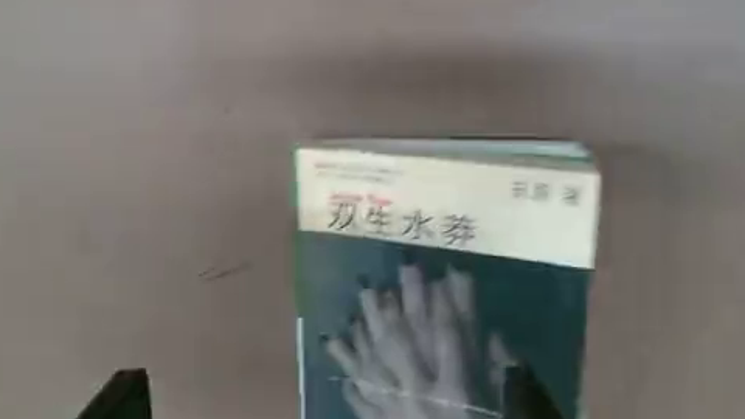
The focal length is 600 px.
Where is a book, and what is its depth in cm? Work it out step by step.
Pixel: (444, 250)
Endpoints: (298, 333), (584, 333)
Apparent span = 584 − 298 = 286 px
Actual span ≈ 17.1 cm
Distance from the camera = focal length × actual span / apparent span = 600 × 17.1 / 286 = 35.9 cm
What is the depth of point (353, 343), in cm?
36.8
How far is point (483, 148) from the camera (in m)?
0.341
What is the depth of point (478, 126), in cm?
37.2
